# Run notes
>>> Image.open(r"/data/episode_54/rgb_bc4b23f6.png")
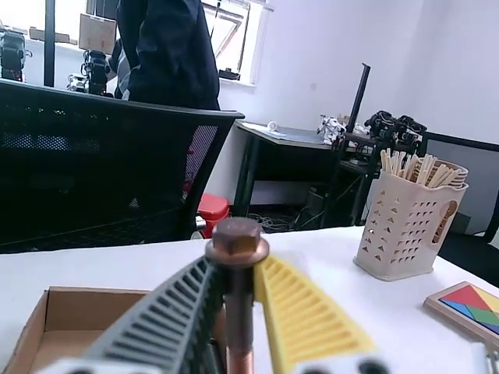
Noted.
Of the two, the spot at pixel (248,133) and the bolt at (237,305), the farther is the spot at pixel (248,133).
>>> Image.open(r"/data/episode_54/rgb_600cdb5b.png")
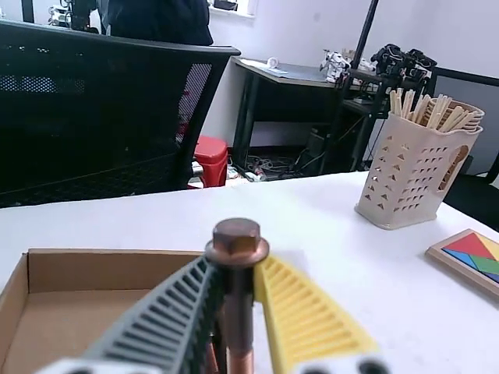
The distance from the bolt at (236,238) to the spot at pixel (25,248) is thirty-four centimetres.
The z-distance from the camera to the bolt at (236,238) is eleven centimetres.
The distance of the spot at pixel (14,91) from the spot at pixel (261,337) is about fifty centimetres.
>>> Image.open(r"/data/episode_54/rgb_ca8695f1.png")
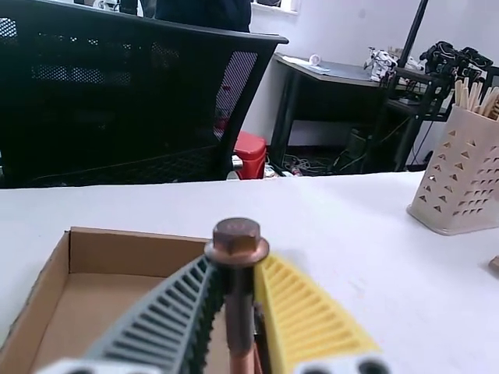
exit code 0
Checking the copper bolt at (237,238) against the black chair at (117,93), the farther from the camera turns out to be the black chair.
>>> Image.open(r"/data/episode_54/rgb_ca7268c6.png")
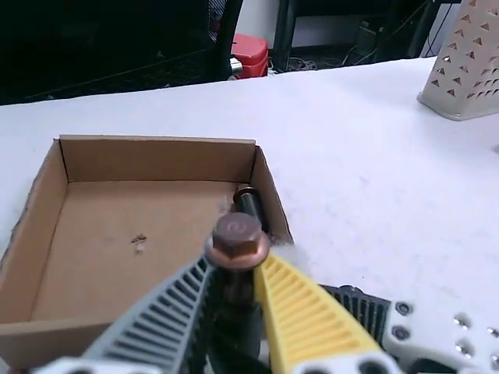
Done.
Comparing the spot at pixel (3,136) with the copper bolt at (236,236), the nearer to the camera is the copper bolt at (236,236).
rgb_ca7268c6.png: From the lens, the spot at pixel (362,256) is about twenty-six centimetres away.
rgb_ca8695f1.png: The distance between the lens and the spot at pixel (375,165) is one hundred eighty-five centimetres.
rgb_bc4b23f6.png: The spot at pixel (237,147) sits two hundred twenty-three centimetres from the camera.
